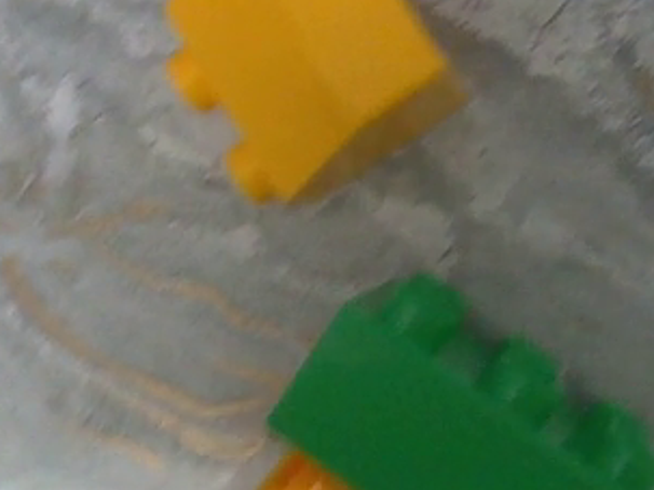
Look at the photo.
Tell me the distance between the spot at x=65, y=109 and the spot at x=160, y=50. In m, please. They're about 0.019 m apart.
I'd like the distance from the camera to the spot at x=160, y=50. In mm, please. I'd estimate 138 mm.
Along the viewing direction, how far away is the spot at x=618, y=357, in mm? Around 123 mm.
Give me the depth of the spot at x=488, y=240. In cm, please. Estimated at 12.7 cm.
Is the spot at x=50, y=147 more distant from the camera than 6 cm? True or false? True.
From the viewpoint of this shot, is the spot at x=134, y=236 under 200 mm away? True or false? True.
